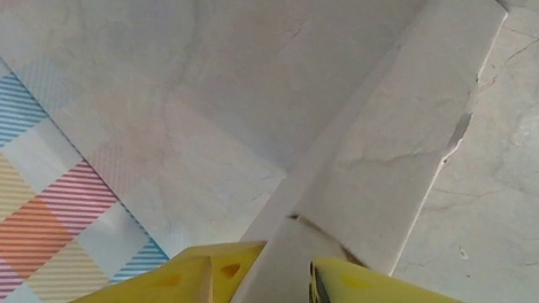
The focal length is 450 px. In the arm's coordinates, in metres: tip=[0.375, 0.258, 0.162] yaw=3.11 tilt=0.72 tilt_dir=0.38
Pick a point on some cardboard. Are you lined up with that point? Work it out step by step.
Cardboard: at (352, 196)
Where the gripper would land if it went straight down: (460, 40)
Offset right in the picture ≈ 0.000 m
Offset up in the picture ≈ -0.012 m
Picture right, in the arm's axes = (cos(yaw), sin(yaw)) = (cos(3.11), sin(3.11)) = (-1.000, 0.032)
Picture up, in the arm's axes = (-sin(yaw), cos(yaw)) = (-0.032, -1.000)
Move = offset right × picture right + offset up × picture up = 0.000 × (-1.000, 0.032) + (-0.012) × (-0.032, -1.000) = (0.000, 0.012) m
Target = tip + move = (0.375, 0.258) + (0.000, 0.012) = (0.375, 0.270) m
Distance to move = √(0.000² + 0.012²) = 0.012 m
Lined up (within 0.02 m)? 0.012 < 0.02, so yes
